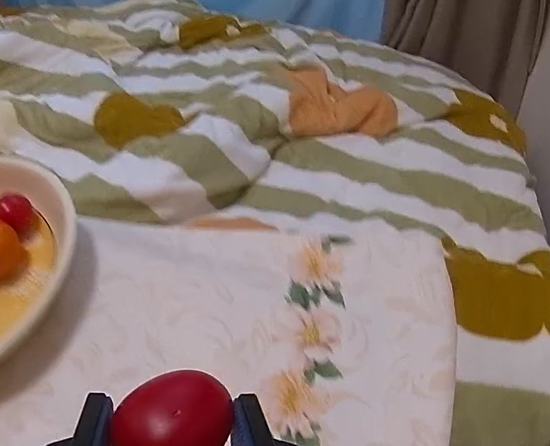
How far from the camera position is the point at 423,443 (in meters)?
0.20

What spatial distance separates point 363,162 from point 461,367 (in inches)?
15.98

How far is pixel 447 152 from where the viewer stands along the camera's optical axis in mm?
741

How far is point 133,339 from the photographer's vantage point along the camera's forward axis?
0.23 metres

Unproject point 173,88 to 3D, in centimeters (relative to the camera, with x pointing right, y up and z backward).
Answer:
(-18.6, 27.0, -81.7)

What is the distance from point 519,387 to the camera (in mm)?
356

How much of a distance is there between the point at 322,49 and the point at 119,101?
1.767ft

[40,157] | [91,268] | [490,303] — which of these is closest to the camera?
[91,268]

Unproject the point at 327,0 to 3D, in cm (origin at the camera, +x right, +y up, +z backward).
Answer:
(20.6, 72.1, -128.2)

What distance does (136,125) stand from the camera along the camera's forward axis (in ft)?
2.13

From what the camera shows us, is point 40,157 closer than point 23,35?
Yes

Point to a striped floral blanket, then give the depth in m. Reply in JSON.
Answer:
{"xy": [240, 134], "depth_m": 0.641}

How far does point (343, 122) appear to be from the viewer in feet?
2.49

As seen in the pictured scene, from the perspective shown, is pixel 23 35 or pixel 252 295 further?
pixel 23 35

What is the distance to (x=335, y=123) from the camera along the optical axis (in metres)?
0.75

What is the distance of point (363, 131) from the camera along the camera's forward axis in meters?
0.77

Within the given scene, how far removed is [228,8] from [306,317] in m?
1.33

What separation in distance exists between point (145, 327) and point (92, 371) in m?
0.04

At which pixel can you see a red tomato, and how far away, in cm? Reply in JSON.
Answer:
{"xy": [172, 430], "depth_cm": 9.2}
